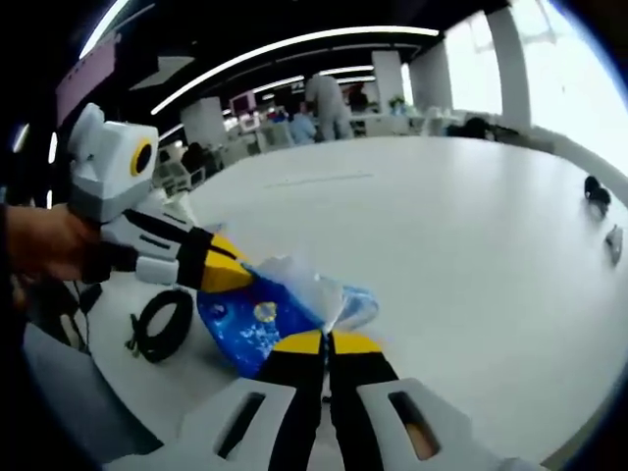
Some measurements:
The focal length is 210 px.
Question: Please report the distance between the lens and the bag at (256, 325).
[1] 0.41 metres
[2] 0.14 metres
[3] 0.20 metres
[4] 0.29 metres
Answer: [2] 0.14 metres

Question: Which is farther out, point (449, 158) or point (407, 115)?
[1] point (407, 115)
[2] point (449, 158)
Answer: [1] point (407, 115)

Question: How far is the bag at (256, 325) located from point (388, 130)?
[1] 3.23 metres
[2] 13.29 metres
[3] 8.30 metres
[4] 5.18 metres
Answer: [1] 3.23 metres

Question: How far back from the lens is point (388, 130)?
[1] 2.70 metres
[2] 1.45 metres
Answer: [1] 2.70 metres

